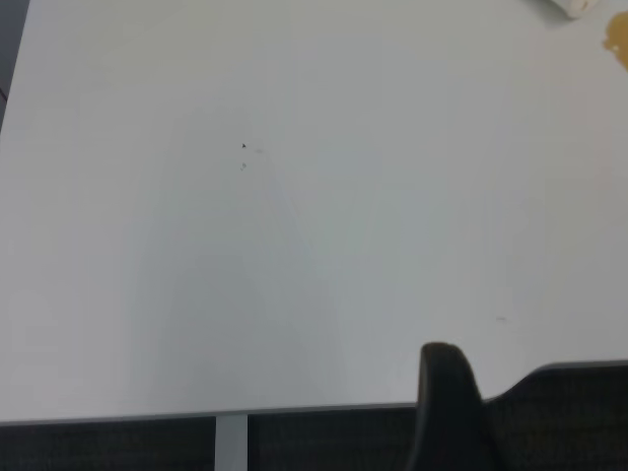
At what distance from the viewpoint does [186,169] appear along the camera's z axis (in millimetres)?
567

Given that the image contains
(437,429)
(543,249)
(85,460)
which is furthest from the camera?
(85,460)

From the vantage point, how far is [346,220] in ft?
1.775

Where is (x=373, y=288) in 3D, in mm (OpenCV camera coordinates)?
(50, 44, 512)

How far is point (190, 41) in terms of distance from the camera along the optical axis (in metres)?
0.636

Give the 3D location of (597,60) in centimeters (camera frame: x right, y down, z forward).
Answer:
(27.9, -17.3, 61.7)

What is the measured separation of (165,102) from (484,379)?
0.383 m

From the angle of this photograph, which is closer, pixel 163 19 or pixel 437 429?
pixel 437 429

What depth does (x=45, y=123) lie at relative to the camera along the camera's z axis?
592 millimetres

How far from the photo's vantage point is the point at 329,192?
55.4cm

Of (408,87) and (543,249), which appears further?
(408,87)

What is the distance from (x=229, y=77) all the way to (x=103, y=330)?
0.271 meters

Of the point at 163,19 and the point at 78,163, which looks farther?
the point at 163,19

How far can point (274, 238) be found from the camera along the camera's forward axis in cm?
53.4

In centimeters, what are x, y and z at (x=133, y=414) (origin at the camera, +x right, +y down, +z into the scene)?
(-13.6, 13.5, 47.1)

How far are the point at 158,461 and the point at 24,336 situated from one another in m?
0.947

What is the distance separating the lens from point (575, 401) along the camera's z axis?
53.51 inches

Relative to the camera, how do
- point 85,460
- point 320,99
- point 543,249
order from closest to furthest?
point 543,249 → point 320,99 → point 85,460

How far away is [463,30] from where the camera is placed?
25.04 inches

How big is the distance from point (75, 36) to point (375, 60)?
0.303 metres

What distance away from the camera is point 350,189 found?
55.5cm

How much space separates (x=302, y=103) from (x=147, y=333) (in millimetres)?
259

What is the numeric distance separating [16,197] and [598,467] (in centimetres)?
124.9
